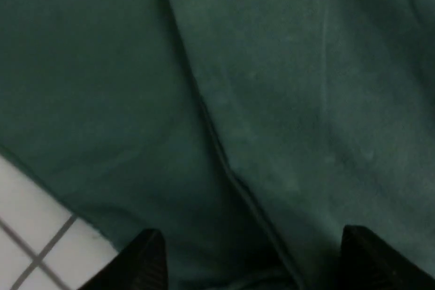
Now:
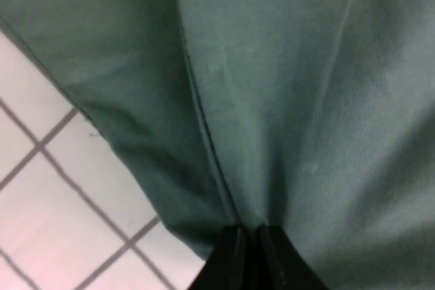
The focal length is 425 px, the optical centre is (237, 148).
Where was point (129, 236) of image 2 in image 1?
out of view
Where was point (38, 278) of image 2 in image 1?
out of view
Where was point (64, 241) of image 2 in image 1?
out of view
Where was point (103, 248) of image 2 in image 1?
out of view
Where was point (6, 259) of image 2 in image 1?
out of view
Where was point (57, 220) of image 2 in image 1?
out of view
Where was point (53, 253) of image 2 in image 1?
out of view
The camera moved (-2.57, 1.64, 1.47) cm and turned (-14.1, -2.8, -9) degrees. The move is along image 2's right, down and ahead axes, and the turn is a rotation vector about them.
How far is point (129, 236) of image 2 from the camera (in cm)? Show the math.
In image 1: out of view, so can't triangulate
Depth by eye ≈ 15.7 cm
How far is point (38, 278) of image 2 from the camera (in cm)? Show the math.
In image 1: out of view, so can't triangulate
Depth by eye ≈ 16.2 cm
